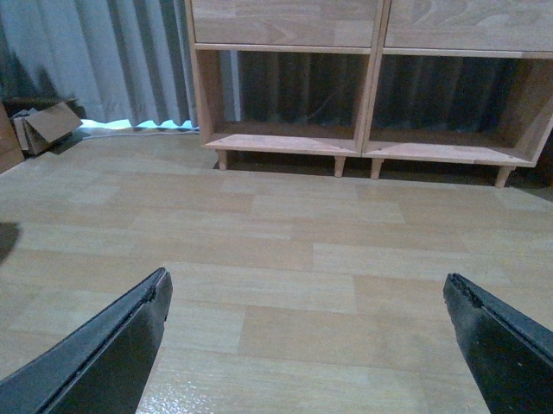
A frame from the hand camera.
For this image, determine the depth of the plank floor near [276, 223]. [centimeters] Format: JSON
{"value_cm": 103.6}
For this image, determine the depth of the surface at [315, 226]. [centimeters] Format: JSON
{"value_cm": 102.6}
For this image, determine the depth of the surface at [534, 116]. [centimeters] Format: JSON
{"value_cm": 123.7}
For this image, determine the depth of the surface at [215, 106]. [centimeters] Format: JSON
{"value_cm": 139.0}
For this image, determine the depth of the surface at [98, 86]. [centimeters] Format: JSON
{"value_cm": 162.5}
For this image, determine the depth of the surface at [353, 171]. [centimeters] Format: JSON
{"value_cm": 137.2}
